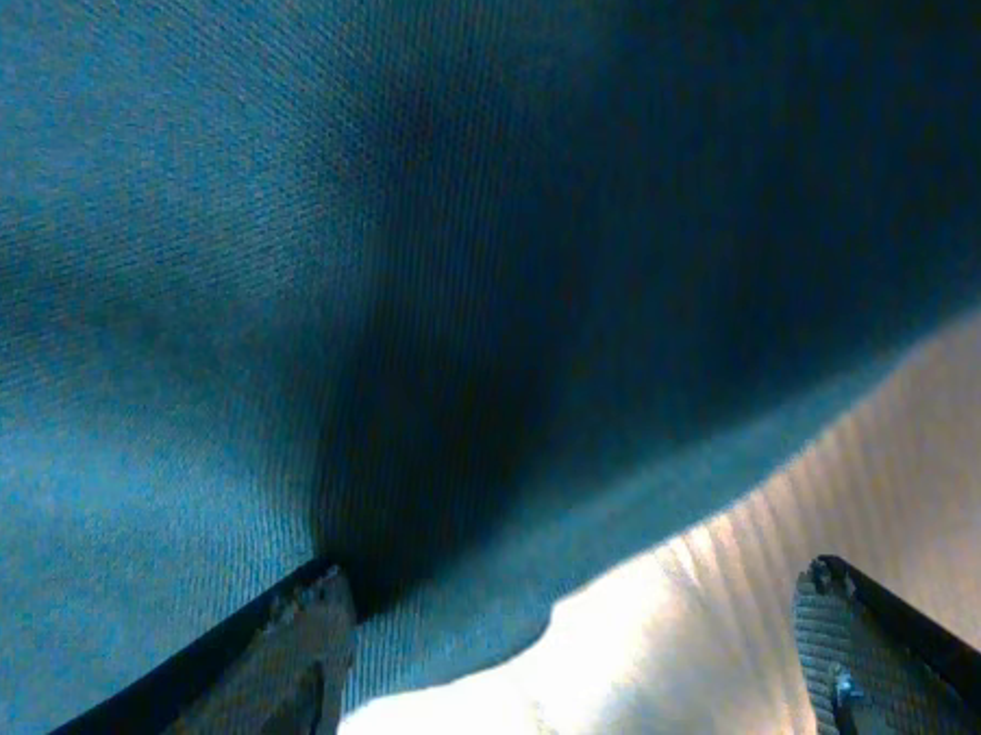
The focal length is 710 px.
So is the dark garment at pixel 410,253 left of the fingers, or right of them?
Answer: left
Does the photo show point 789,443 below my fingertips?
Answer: no
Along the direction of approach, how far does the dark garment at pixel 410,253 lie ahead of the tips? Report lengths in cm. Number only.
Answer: 7.3
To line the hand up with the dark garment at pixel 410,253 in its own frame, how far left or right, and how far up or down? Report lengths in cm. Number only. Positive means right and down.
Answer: -3.5, -2.3
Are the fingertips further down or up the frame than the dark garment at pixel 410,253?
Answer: down
